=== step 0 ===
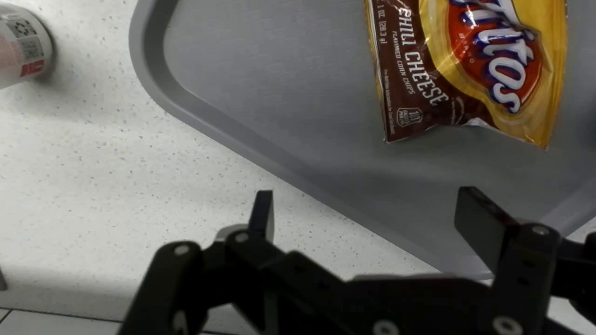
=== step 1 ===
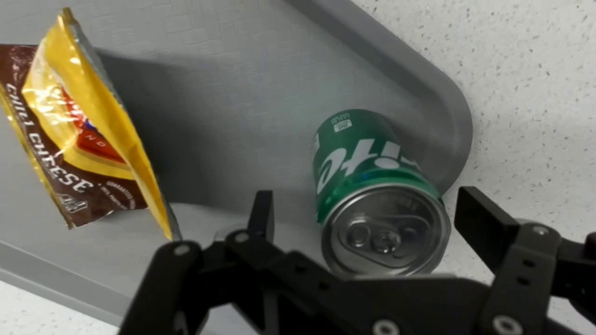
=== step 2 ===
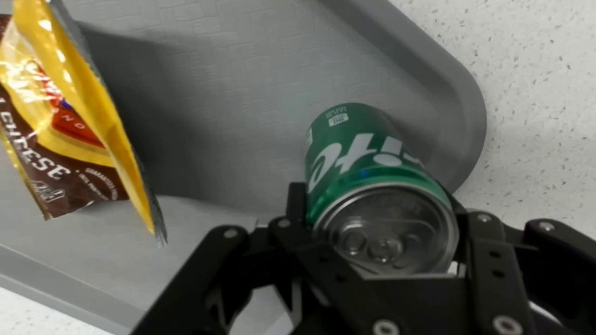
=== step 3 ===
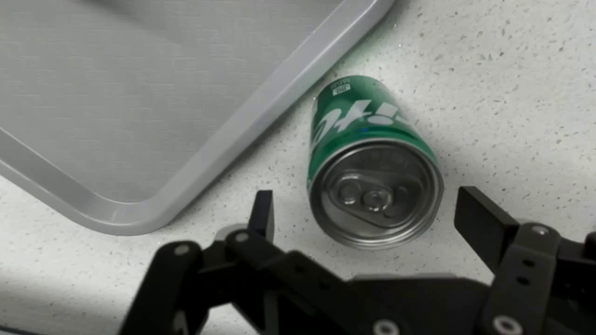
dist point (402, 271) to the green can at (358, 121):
19.7cm
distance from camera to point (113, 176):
25.4cm
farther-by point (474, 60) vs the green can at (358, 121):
7.1cm
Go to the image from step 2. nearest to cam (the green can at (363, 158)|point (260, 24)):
The green can at (363, 158)
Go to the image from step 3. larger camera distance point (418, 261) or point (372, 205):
Point (418, 261)
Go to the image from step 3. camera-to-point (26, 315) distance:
32.6cm
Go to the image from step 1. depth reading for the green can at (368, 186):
13.3cm
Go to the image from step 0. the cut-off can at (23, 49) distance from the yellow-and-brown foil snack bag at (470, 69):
31.8cm
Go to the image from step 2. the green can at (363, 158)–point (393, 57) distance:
9.0cm
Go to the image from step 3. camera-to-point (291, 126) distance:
23.6cm
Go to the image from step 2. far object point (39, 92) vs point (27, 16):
Point (39, 92)
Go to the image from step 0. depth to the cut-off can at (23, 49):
24.7cm
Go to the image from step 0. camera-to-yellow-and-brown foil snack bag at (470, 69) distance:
23.0cm
